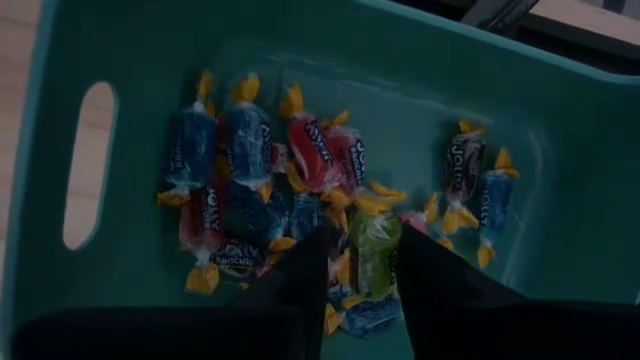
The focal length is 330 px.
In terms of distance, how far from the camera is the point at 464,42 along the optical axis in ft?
0.357

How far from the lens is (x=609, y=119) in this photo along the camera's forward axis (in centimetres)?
12.8

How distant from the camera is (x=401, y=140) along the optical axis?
155 millimetres

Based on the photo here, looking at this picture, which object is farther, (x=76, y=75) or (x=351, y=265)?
(x=351, y=265)

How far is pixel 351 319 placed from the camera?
0.151 metres

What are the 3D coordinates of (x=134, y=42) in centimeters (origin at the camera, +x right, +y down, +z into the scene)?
(-5.3, -3.9, 9.1)

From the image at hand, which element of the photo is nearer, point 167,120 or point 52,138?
point 52,138

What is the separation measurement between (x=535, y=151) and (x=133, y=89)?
0.176 m

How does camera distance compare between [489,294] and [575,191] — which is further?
[575,191]

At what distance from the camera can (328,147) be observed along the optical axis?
138 mm

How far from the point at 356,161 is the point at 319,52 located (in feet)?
0.162

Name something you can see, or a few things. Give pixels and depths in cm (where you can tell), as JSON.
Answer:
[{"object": "wrapped candies", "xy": [299, 190], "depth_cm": 14.4}, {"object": "green candy", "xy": [375, 249]}]

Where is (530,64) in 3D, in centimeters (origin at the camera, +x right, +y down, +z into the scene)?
(7.3, -4.1, 11.2)

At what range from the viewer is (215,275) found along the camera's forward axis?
0.431 feet

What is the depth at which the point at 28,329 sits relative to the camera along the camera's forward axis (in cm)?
3.7

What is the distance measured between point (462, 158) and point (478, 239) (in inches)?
1.63

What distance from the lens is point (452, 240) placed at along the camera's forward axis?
0.527 feet

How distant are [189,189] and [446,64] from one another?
11.2cm
